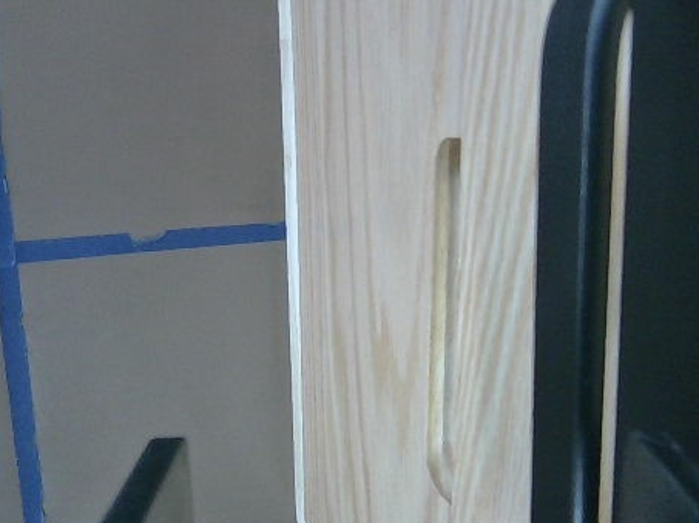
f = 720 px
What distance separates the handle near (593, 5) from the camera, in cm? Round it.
12cm.
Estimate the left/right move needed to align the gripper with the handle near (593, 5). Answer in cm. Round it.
3cm right.
